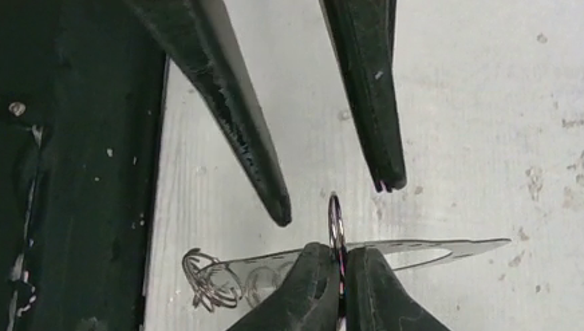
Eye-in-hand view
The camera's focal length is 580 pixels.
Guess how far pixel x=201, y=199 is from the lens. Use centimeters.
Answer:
33.8 cm.
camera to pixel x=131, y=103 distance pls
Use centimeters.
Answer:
35.4 cm.
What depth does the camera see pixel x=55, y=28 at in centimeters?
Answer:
36.5 cm.
